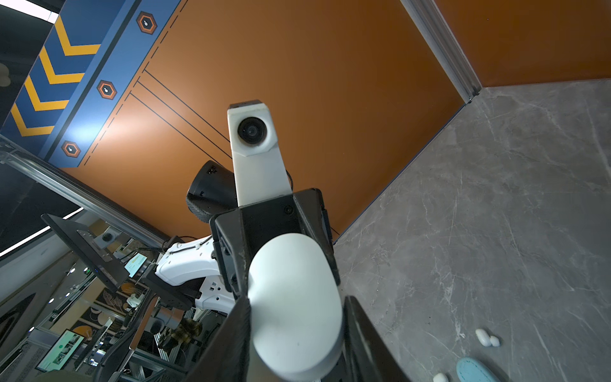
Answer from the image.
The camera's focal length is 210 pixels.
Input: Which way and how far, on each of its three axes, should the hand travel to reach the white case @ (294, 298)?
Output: left: 0.000 meters / up: 0.010 meters / back: 0.003 meters
